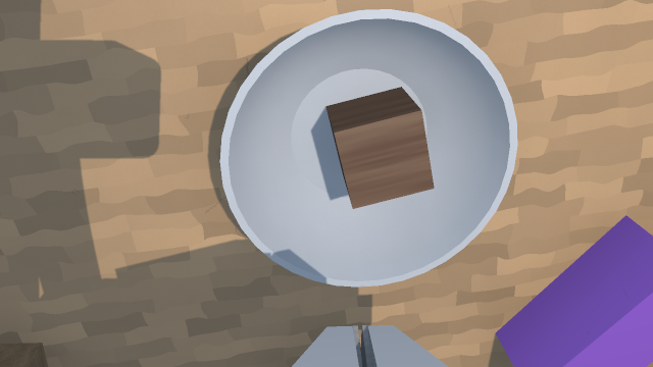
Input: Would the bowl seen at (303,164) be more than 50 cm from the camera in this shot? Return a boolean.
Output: False
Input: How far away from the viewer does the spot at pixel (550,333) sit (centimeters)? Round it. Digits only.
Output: 25
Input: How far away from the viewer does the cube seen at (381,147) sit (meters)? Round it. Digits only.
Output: 0.19
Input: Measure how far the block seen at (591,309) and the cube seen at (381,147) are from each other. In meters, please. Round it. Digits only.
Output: 0.14
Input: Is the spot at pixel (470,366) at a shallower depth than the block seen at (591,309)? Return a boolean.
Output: False
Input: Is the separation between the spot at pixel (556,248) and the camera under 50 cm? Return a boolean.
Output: True
